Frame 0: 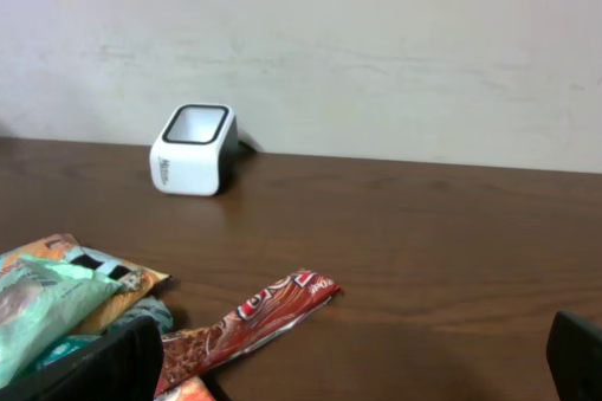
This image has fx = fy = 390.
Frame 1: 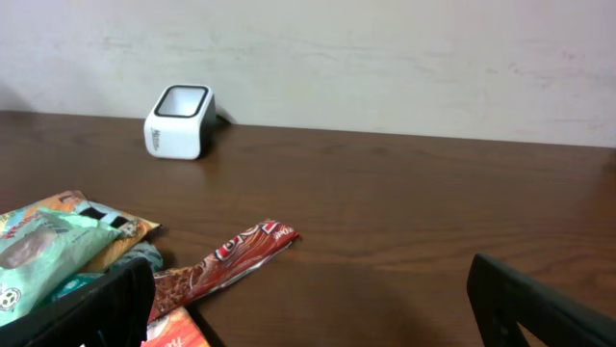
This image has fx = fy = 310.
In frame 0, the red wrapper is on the left.
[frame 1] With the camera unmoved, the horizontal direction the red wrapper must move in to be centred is right.
